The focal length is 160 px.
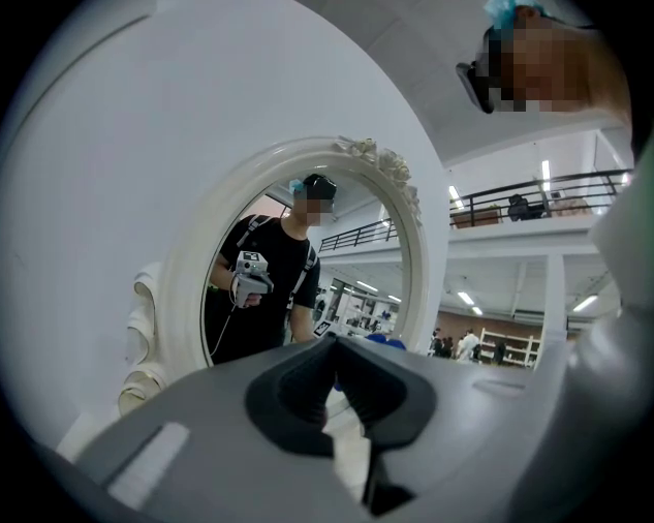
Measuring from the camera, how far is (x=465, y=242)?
6.409ft

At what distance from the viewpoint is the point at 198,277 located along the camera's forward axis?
0.17m

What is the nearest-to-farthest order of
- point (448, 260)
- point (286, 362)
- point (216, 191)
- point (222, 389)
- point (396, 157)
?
point (222, 389), point (286, 362), point (216, 191), point (396, 157), point (448, 260)

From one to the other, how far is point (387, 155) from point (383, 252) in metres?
3.24

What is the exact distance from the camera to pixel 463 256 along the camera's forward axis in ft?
6.41

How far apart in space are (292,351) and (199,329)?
0.631 feet

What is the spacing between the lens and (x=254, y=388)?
0.161 feet

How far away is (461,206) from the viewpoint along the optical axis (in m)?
2.25

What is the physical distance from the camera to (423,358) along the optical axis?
67mm

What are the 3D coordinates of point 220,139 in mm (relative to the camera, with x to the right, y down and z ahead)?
(-159, -182, 170)

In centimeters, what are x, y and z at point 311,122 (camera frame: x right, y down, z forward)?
(-3.2, -27.7, 24.9)

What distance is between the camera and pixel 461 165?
259.5 centimetres

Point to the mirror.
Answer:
(298,286)

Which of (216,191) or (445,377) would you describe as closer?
(445,377)

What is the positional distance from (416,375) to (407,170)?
41.3cm

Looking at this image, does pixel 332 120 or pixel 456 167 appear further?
pixel 456 167

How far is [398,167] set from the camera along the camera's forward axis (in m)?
0.31

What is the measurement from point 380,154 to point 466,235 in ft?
8.51
